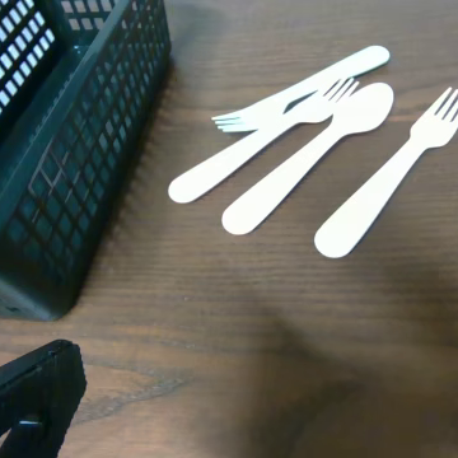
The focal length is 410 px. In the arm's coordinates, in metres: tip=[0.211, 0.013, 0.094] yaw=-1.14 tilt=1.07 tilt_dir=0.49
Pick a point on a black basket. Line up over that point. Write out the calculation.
Black basket: pixel (14, 88)
Spot straight below the gripper: (298, 451)
Offset right in the image ≈ -0.209 m
Offset up in the image ≈ 0.246 m
Image right, in the arm's axes = (cos(yaw), sin(yaw)) = (cos(-1.14), sin(-1.14)) = (0.418, -0.909)
Image up, in the arm's axes = (-sin(yaw), cos(yaw)) = (0.909, 0.418)
Move = offset right × image right + offset up × image up = -0.209 × (0.418, -0.909) + 0.246 × (0.909, 0.418) = (0.136, 0.293) m
Goal = tip + move = (0.211, 0.013) + (0.136, 0.293) = (0.347, 0.306) m
Length of the move = √(0.136² + 0.293²) = 0.323 m
Lined up before moving (within 0.02 m)? 0.323 ≥ 0.02, so no
